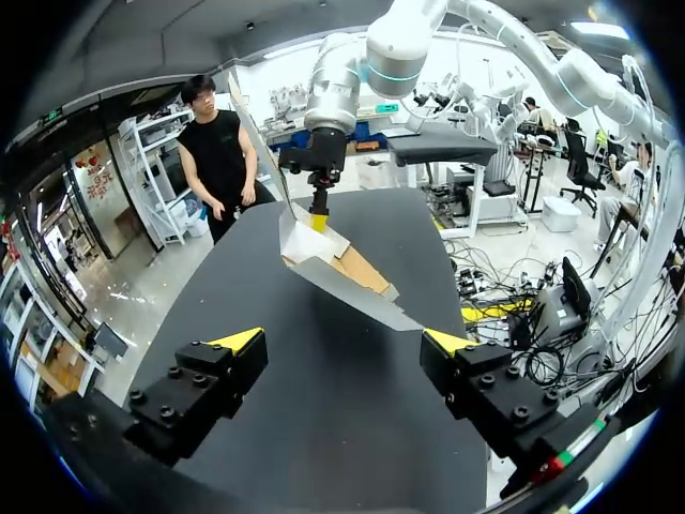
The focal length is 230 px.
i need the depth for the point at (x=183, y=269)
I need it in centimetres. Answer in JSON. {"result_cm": 201.0}
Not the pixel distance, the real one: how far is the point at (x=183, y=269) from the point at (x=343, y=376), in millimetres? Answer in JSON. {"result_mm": 2453}
